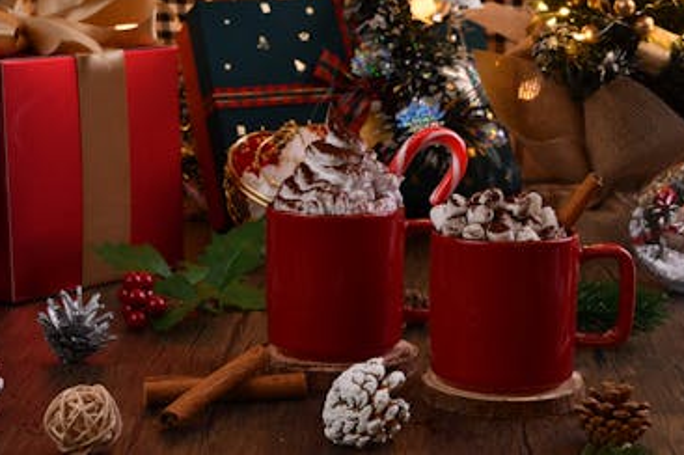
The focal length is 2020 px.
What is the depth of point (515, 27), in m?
1.66
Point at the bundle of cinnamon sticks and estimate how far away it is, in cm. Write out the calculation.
Pixel: (222, 386)
Opposite edges: (144, 401), (304, 373)
Size in pixels = √((304 - 144)² + (401 - 373)²) = 162 px
Actual size ≈ 9.0 cm
Distance from the camera = focal length · actual size / size in pixels = 2020 · 9.0 / 162 = 112.2 cm
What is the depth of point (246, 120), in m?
1.53
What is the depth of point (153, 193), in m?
1.44
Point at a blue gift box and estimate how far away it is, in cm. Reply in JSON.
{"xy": [256, 73], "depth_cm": 155.0}
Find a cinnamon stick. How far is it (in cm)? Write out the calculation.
Pixel: (237, 394)
Opposite edges: (144, 390), (306, 386)
Size in pixels = √((306 - 144)² + (390 - 386)²) = 162 px
Actual size ≈ 9.1 cm
Distance from the camera = focal length · actual size / size in pixels = 2020 · 9.1 / 162 = 113.5 cm
